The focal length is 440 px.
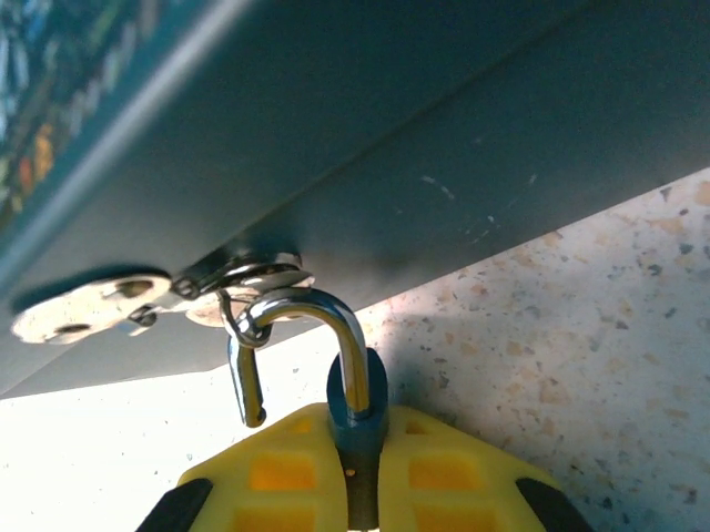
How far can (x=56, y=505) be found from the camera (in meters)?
0.209

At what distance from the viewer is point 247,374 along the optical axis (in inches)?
3.04

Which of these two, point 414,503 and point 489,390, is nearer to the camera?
point 414,503

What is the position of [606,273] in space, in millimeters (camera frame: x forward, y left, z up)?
(74, -43, 0)

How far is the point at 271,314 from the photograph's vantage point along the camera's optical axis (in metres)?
0.068

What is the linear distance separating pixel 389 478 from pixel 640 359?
1.76 inches

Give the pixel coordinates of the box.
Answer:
(423, 134)

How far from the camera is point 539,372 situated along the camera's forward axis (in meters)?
0.079

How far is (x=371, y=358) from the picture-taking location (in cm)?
8.2

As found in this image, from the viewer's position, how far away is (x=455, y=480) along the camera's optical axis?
2.78 inches

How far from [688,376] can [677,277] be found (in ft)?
0.050

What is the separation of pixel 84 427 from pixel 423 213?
0.668ft

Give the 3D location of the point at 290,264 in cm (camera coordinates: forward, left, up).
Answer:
(6.7, 1.0, 0.1)

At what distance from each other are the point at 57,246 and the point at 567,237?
7.7cm

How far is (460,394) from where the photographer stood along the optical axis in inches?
3.47

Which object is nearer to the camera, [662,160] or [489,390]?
[662,160]

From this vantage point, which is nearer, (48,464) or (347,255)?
(347,255)

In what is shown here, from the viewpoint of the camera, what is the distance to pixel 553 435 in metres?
0.077
